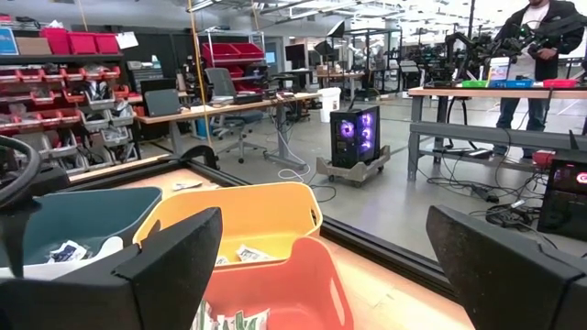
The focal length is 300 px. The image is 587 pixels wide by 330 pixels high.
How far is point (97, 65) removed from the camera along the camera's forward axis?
7.294 feet

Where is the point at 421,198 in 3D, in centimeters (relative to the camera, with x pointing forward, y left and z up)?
(236.0, -101.1, -26.6)

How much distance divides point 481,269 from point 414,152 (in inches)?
110.90

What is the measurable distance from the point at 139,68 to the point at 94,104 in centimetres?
132.5

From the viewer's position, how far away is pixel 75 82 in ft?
7.143

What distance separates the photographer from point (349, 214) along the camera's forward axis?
2207 mm

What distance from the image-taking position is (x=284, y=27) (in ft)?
16.070

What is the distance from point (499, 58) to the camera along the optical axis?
6.666ft

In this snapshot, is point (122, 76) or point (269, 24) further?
point (269, 24)

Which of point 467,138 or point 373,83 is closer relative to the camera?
point 467,138

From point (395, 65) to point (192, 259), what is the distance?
5.278 m

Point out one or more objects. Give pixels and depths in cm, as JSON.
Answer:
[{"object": "person", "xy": [552, 16], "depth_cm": 201.8}]

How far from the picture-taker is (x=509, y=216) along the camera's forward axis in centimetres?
195.5

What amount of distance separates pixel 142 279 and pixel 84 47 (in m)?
2.692

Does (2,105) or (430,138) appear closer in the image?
(2,105)

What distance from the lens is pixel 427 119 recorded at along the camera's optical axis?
110.75 inches

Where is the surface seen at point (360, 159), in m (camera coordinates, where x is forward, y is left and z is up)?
(2.766, -0.617, 0.057)

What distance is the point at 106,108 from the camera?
7.506ft
